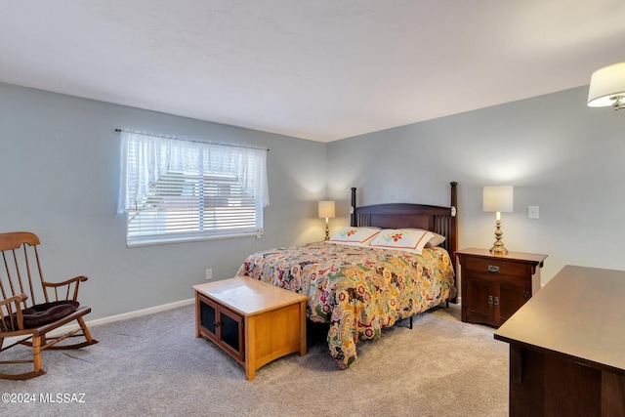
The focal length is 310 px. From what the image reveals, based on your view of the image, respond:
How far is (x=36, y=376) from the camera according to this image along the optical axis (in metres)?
2.16

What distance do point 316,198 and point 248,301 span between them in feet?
9.65

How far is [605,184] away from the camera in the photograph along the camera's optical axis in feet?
8.90

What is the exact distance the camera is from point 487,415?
5.72 ft

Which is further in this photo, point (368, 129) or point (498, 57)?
point (368, 129)

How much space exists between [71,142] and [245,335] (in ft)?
8.38

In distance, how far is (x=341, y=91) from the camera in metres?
2.90

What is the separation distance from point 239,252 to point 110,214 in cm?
159

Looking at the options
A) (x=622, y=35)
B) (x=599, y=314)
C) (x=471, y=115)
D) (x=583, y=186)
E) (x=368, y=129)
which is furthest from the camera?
(x=368, y=129)

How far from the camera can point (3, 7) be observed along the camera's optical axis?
1.66 meters

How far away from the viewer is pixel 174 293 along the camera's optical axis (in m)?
3.63

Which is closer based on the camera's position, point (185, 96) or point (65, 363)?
point (65, 363)

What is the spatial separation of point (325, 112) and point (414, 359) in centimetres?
265

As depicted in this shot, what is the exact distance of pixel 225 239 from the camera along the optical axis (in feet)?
13.4

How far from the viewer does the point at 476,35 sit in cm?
194

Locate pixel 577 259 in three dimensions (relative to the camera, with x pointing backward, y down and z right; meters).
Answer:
(-2.87, 0.47, 2.47)

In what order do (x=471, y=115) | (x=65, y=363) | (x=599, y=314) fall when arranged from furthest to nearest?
(x=471, y=115) → (x=65, y=363) → (x=599, y=314)

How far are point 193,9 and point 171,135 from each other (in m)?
2.16

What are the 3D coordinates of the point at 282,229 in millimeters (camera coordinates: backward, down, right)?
(-4648, 325, -450)

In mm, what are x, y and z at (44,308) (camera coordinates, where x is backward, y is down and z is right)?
(-2473, 801, -2155)

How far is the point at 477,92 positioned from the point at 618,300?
227 centimetres

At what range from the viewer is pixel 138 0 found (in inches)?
63.4

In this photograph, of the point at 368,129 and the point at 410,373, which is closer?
the point at 410,373
